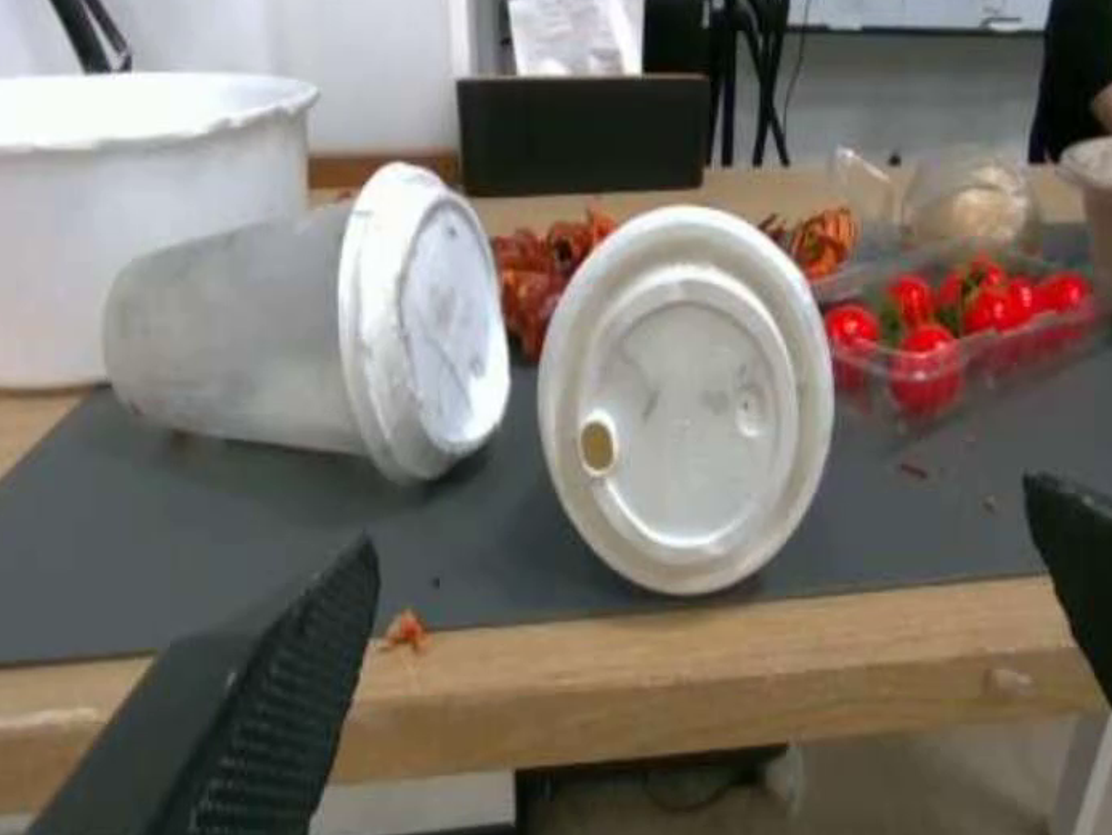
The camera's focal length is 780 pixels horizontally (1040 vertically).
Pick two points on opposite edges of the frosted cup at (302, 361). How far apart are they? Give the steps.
True size ≈ 15.3 cm
Opposite edges: (149, 418), (497, 290)
Size in pixels = √((497 − 149)² + (418 − 290)²) = 371 px
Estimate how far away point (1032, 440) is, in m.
0.340
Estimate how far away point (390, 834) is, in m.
1.114
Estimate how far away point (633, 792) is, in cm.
123.1
